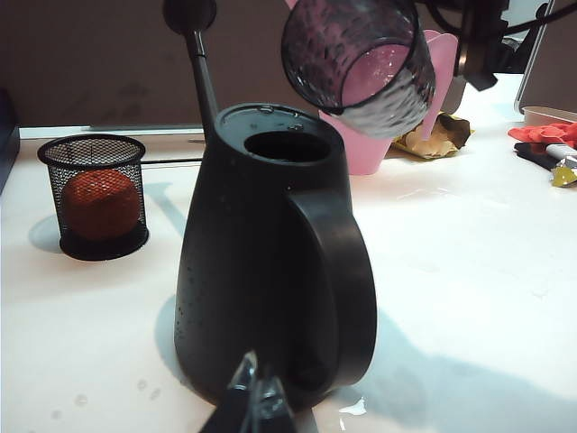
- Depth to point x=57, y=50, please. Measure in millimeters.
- 601 millimeters
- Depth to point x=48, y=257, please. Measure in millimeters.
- 395 millimeters
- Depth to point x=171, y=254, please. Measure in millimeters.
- 417 millimeters
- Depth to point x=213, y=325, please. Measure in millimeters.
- 249 millimeters
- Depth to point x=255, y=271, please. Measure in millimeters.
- 226 millimeters
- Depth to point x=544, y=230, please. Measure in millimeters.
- 541 millimeters
